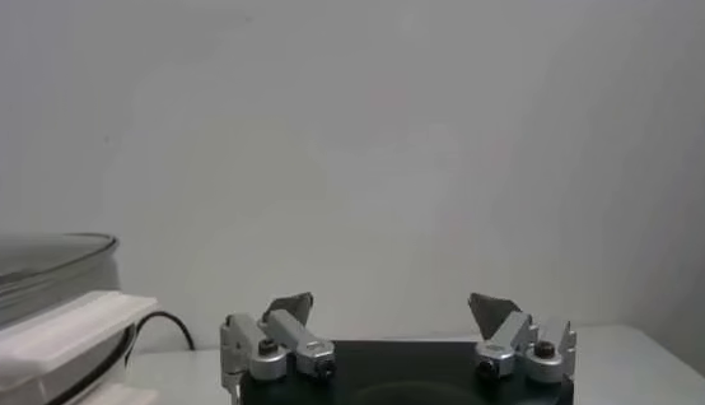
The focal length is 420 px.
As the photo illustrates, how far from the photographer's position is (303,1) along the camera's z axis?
0.558 meters

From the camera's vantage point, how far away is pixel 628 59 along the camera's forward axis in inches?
20.53

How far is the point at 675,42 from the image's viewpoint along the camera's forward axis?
1.679 ft

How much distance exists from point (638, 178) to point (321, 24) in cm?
47.4

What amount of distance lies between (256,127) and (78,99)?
268 mm

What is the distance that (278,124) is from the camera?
0.582m

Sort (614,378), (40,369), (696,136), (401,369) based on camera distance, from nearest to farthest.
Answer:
(401,369) → (40,369) → (614,378) → (696,136)

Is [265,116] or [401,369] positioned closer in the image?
[401,369]

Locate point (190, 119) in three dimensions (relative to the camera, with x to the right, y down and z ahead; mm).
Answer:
(-228, -117, 597)

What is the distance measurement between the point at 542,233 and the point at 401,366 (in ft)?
1.586

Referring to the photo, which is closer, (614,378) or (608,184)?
(614,378)

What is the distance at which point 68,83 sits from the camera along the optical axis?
616mm

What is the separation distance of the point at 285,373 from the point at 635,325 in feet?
1.998

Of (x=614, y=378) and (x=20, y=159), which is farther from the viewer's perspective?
(x=20, y=159)

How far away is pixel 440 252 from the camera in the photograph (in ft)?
1.910

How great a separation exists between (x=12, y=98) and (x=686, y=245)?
98.4 centimetres

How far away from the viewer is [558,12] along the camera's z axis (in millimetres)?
525

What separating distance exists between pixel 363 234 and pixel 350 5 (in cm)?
30.9

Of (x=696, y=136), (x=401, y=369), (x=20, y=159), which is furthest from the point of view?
(x=20, y=159)

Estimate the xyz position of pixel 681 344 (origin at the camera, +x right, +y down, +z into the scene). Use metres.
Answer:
(0.468, 0.202, 0.565)

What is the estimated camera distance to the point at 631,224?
0.549 m

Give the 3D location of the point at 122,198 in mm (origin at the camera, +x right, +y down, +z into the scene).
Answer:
(-337, -6, 626)

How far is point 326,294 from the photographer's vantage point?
60.7 centimetres
